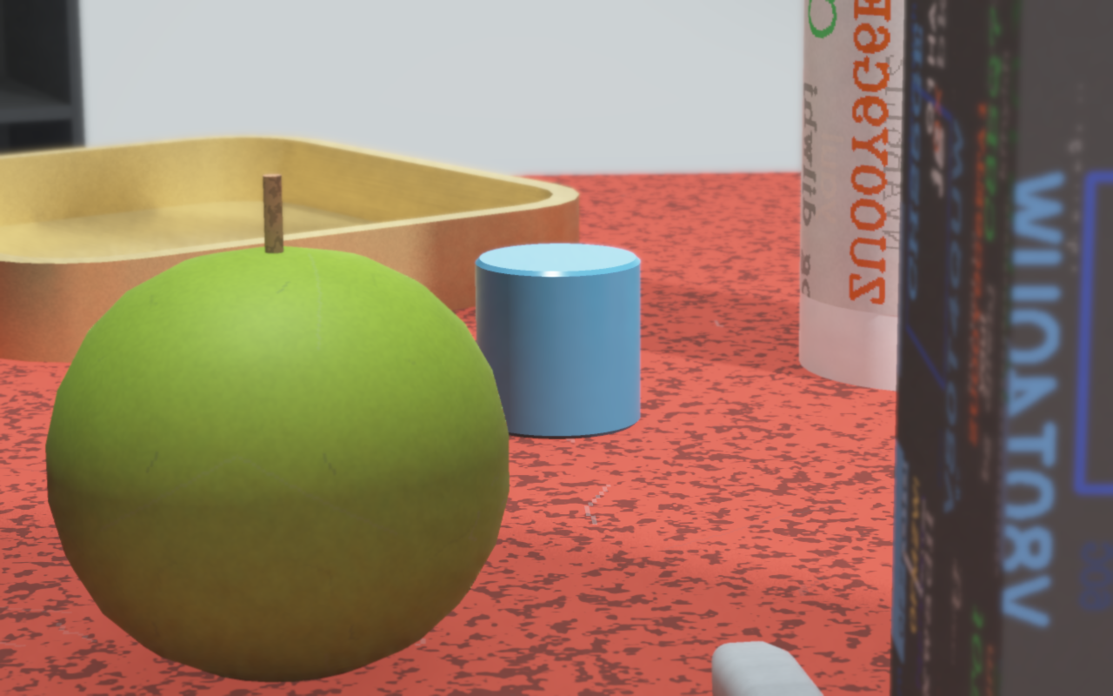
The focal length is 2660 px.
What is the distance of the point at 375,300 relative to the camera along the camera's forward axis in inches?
13.35

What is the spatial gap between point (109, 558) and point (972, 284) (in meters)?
0.145

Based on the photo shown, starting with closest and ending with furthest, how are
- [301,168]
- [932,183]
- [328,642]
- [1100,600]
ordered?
[1100,600] < [932,183] < [328,642] < [301,168]

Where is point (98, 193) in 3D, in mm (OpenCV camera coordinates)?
(-123, -41, 713)

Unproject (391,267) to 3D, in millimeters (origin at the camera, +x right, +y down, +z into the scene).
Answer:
(-36, -18, 587)

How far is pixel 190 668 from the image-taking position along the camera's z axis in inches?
14.14

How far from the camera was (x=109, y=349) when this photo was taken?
33.7 cm

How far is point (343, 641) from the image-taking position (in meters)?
0.336

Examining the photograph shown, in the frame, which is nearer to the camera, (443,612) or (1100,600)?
(1100,600)

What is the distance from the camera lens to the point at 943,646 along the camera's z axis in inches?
9.70

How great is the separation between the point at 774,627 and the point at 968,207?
15.4 centimetres

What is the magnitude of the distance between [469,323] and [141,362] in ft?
0.837

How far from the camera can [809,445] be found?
47.6 cm

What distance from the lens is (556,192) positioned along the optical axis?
0.632m

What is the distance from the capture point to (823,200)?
52.3 cm

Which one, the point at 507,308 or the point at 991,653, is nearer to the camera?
the point at 991,653

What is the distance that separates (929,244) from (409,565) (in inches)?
4.05

